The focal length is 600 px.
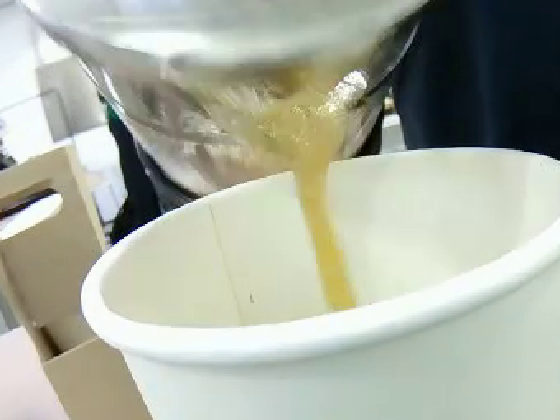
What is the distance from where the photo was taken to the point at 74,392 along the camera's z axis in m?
0.42

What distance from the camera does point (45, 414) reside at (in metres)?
0.53

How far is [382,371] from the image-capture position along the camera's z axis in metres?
0.06

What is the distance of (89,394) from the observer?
42.7cm

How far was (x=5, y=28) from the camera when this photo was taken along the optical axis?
223.07 inches

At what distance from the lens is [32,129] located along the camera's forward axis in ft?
19.35

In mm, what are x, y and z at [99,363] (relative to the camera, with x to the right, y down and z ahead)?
(-137, 110, 426)

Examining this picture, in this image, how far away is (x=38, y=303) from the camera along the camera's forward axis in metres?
0.49

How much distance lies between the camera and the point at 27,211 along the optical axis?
0.51 meters

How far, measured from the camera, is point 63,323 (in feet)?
1.70
